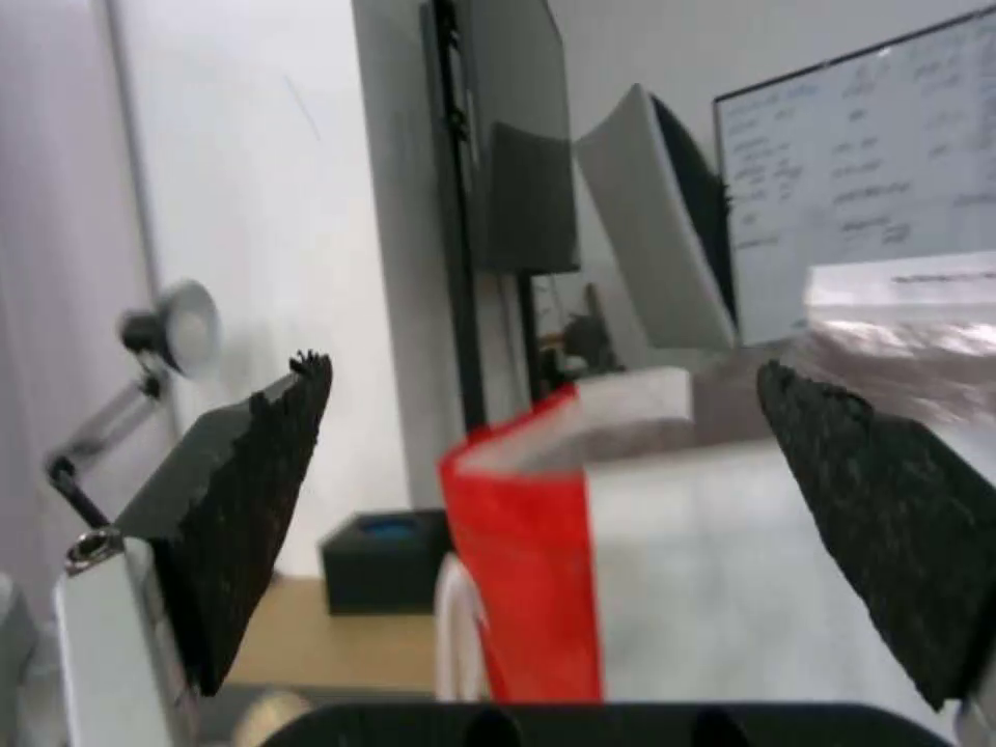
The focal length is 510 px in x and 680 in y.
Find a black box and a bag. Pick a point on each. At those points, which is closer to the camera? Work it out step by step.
Black box: at (382, 558), depth ≈ 80.1 cm
Bag: at (644, 558), depth ≈ 19.2 cm
Compare the depths: 19.2 < 80.1
Closer: bag
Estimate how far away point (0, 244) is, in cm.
111.3
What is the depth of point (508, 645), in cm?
24.3
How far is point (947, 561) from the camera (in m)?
0.075
